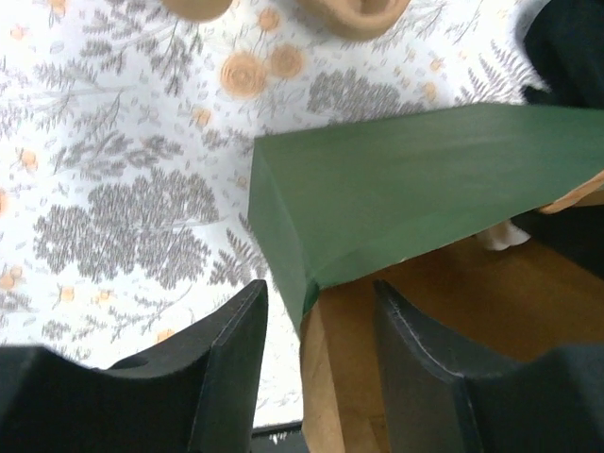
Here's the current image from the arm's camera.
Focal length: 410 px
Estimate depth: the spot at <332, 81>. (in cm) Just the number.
38.0
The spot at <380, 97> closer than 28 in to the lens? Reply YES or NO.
YES
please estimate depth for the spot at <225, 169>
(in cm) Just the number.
37.4
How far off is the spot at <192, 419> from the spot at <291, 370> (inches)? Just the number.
14.0
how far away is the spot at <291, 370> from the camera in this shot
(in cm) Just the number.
40.3
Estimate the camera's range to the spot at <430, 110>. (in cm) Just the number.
39.8
